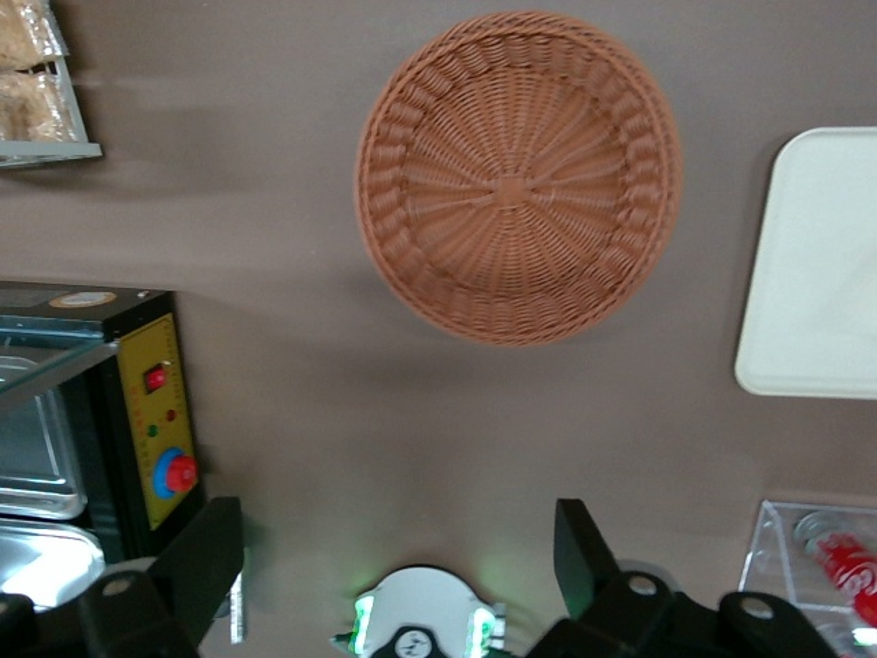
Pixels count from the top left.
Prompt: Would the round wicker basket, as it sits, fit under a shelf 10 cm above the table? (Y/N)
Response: Y.

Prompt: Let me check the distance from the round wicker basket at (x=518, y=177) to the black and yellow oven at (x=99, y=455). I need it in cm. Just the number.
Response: 51.2

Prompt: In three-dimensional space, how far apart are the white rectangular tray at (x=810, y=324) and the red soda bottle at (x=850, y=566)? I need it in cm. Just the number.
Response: 25.6

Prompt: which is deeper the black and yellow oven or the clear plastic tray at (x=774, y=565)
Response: clear plastic tray

